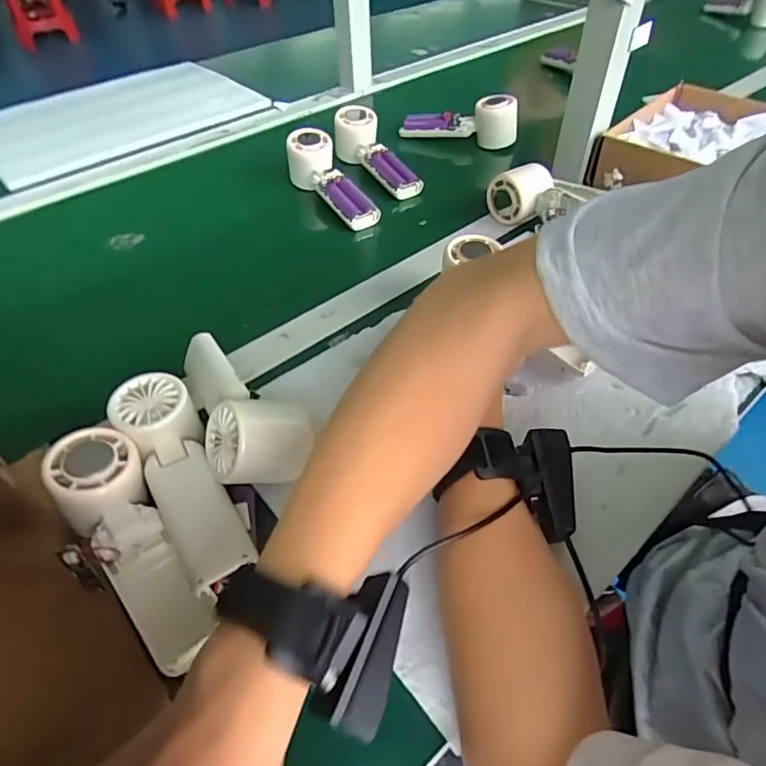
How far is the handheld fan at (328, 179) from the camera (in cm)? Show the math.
Endpoints: (292, 131), (359, 231)
Real span ≈ 15.0 cm
Span in pixels = √((359 - 292)² + (231 - 131)²) = 120 px
Focal length ≈ 530 px
Distance = focal length · real span / span in pixels = 530 · 15.0 / 120 = 66.2 cm
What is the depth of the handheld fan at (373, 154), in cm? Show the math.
Endpoints: (339, 108), (404, 200)
Real span ≈ 15.0 cm
Span in pixels = √((404 - 339)² + (200 - 108)²) = 113 px
Distance = focal length · real span / span in pixels = 530 · 15.0 / 113 = 70.4 cm
